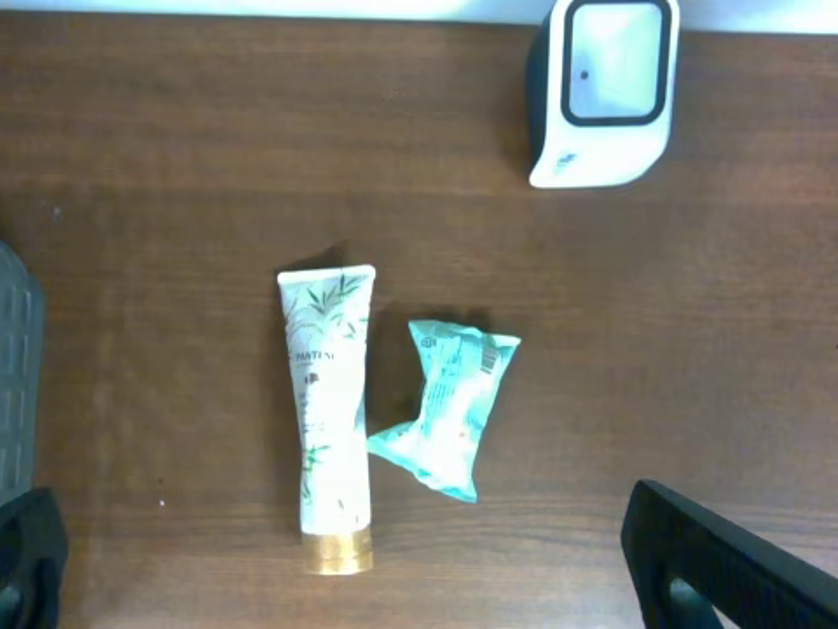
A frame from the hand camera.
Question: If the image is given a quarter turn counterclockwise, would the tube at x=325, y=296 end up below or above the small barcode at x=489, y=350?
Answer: Below.

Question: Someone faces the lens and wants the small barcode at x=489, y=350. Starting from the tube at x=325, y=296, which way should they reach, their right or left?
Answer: Left.

